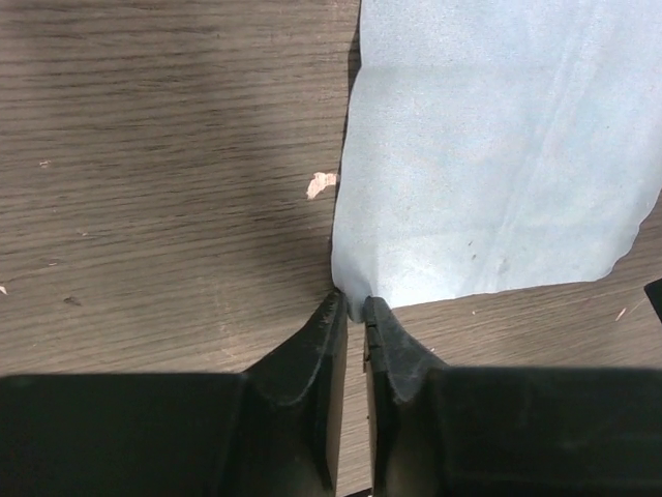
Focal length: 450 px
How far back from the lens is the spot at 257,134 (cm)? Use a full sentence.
The spot at 257,134 sits 10.9 centimeters from the camera.
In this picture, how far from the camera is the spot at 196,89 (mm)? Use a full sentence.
Relative to the camera, the spot at 196,89 sits at a depth of 99 millimeters.
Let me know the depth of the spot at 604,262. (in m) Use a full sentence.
The spot at 604,262 sits 0.183 meters from the camera.
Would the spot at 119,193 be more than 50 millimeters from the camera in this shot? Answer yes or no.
yes
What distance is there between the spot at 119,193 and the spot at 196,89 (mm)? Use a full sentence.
The 3D distance between the spot at 119,193 and the spot at 196,89 comes to 31 millimeters.
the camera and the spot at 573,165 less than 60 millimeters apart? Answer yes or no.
no
